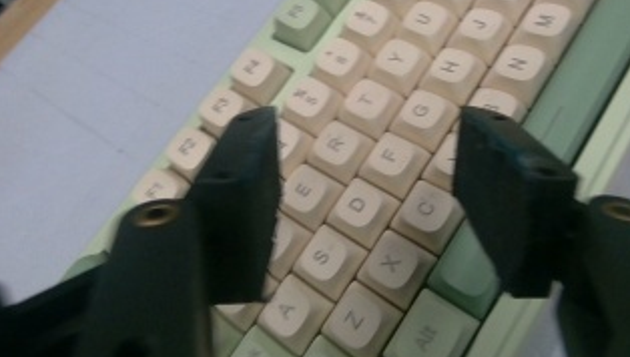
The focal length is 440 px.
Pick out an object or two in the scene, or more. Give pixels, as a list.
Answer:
- keyboard [522, 29]

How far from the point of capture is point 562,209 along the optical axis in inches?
2.95

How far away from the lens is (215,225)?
0.081 m

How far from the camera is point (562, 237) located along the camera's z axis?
7.7 centimetres

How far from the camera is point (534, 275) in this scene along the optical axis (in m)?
0.081
